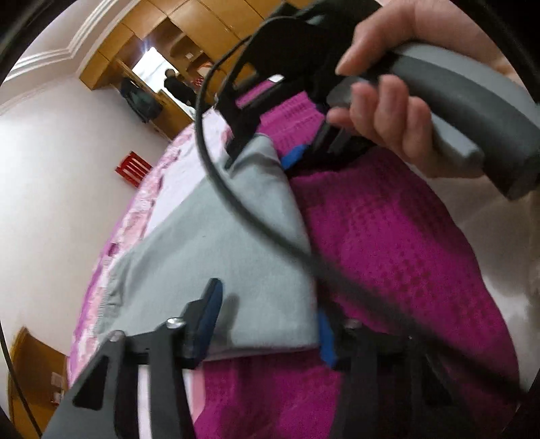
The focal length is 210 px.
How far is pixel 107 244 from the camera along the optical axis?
62.5 centimetres

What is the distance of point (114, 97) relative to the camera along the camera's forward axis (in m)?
2.05

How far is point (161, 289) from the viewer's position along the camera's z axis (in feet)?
0.61

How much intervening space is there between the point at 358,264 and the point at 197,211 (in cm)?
16.9

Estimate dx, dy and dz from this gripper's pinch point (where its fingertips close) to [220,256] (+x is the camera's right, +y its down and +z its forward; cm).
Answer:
(-3.1, -1.6, 2.5)

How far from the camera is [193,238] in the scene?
198 mm

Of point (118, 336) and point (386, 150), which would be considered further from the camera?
point (386, 150)

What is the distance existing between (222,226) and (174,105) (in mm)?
3066

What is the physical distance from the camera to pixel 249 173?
6.70 inches

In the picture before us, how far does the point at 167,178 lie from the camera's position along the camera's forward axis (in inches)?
20.41

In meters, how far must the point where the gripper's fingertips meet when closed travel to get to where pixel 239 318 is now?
0.03

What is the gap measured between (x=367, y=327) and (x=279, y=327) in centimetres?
4.4

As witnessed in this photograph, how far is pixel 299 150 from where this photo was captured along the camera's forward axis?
0.542ft

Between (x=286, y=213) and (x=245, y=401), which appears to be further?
(x=286, y=213)

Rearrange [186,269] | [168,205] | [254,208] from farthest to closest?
[168,205] → [186,269] → [254,208]

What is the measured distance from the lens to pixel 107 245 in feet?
1.99

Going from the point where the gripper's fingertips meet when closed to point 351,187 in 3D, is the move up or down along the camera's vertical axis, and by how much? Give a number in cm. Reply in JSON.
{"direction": "up", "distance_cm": 6.6}

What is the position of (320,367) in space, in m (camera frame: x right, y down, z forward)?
(0.028, 0.065, 0.081)

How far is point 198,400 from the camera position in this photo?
4.06 inches

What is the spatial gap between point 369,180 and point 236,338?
0.425 feet

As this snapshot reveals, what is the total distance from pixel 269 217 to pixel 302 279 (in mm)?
49

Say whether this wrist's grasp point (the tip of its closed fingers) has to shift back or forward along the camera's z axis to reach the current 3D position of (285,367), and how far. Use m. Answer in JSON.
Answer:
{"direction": "back", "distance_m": 0.039}

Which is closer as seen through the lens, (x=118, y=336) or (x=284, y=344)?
(x=118, y=336)

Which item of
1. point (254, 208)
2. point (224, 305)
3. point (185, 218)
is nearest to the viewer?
point (224, 305)

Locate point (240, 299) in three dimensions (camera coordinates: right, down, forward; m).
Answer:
(-0.012, 0.040, 0.120)

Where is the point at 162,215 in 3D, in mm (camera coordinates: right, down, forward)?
(-185, -31, 358)

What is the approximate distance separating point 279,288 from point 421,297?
74 mm
